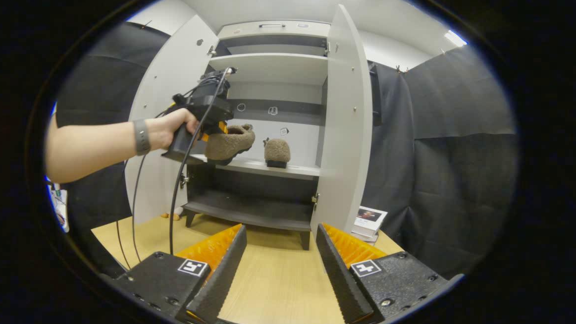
- lens-to-point at (274, 208) distance: 56.1cm.
- the point at (211, 177) depth (from camera): 69.7cm.
- depth at the point at (156, 236): 35.3cm.
- viewer distance to the shelf near (255, 165): 44.8cm.
- sensor-to-point at (368, 100) distance: 19.4cm.
- lens-to-point at (330, 107) distance: 40.0cm.
- the point at (263, 59) z distance from camera: 47.2cm.
- the point at (349, 100) depth value: 25.8cm.
